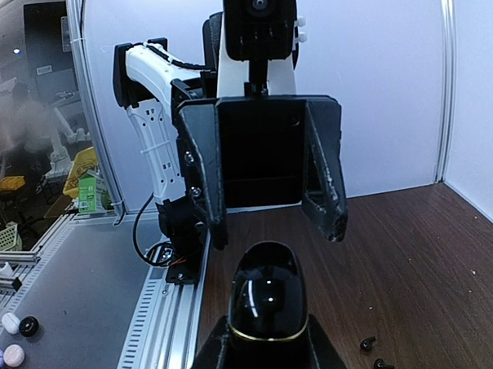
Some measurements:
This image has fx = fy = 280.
fingers to the black earbud at [366, 345] how far
Answer:
34.5 centimeters
